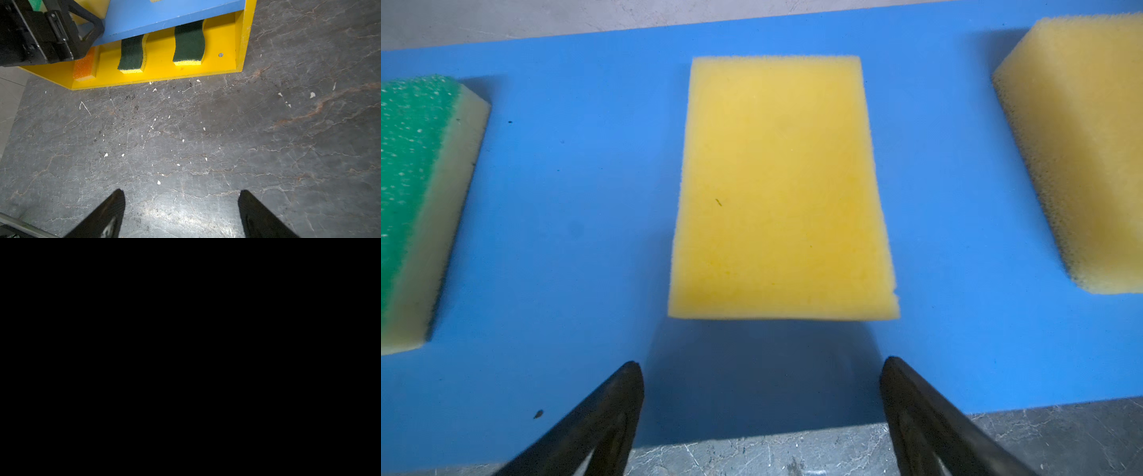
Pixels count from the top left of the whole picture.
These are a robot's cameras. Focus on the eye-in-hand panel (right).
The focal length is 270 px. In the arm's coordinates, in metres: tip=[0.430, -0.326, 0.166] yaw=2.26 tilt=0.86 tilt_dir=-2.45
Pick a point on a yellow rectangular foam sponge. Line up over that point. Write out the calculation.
Yellow rectangular foam sponge: at (781, 189)
Where the gripper would land: (759, 377)
Gap right in the picture ≈ 0.008 m
Gap up in the picture ≈ 0.057 m
Picture right, in the arm's axes = (cos(yaw), sin(yaw)) = (cos(2.26), sin(2.26)) = (-0.636, 0.772)
Picture up, in the arm's axes = (-sin(yaw), cos(yaw)) = (-0.772, -0.636)
Move = gap right · picture right + gap up · picture up = 0.008 · (-0.636, 0.772) + 0.057 · (-0.772, -0.636) = (-0.049, -0.030) m
Target = tip + move = (0.430, -0.326) + (-0.049, -0.030) = (0.381, -0.356) m
Length of the move = √((-0.049)² + (-0.030)²) = 0.057 m
Lined up already (within 0.02 m)? 0.057 ≥ 0.02, so no
